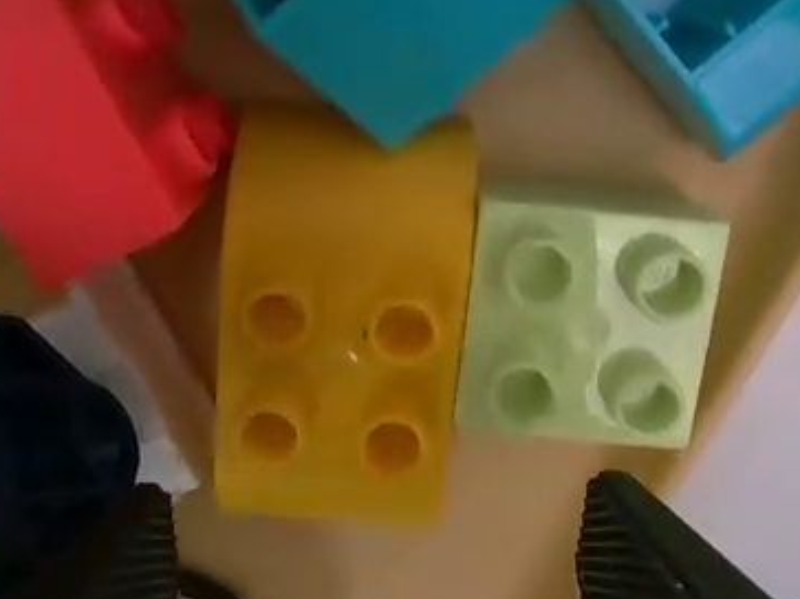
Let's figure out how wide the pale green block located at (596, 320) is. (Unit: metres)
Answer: 0.031 metres
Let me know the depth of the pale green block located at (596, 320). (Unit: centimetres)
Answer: 11.2 centimetres
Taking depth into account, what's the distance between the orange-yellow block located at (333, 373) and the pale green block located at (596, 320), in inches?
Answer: 1.4 inches
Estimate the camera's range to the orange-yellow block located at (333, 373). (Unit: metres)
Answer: 0.113 metres
